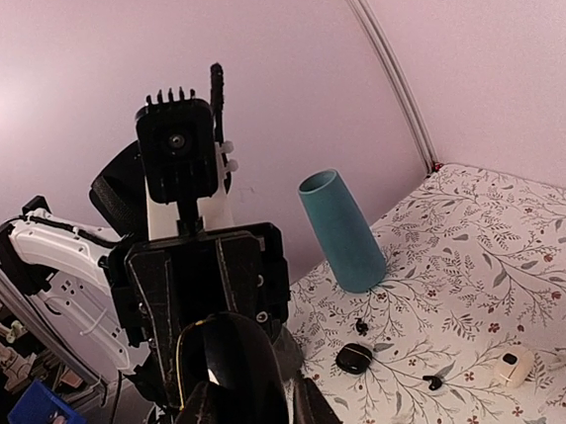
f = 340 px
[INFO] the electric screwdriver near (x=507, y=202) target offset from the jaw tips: Not in frame.
[INFO] dark oval held case pixel: (x=230, y=381)
